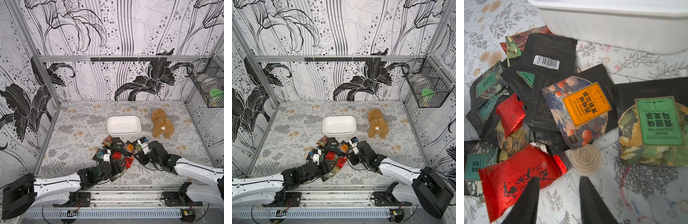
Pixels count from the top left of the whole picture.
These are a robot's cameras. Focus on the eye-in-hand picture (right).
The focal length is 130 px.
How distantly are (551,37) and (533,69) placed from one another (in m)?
0.07

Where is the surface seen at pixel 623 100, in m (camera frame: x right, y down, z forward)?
(0.057, -0.013, 0.164)

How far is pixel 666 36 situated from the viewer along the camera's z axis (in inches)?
5.61

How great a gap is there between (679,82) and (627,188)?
0.12 meters

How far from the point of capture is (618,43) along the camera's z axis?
0.18 meters

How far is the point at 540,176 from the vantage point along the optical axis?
136 mm

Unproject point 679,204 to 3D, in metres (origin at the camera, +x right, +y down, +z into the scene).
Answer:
(0.092, 0.079, 0.128)

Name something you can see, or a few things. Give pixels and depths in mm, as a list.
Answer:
- red tea bag (515, 180): 128 mm
- grape oolong sachet (660, 124): 146 mm

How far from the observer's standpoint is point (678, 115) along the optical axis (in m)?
0.15

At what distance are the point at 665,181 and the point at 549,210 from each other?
0.419 feet

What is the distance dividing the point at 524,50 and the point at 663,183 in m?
0.23

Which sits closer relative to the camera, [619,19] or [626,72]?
[619,19]

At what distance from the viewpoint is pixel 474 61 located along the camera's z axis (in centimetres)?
27.2

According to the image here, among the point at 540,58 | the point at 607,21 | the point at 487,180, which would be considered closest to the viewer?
the point at 487,180

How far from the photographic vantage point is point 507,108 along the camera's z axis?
17.7 cm

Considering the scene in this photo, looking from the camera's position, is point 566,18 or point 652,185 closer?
point 652,185

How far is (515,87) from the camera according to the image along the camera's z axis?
0.533 feet

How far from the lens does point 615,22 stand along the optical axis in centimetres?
14.9
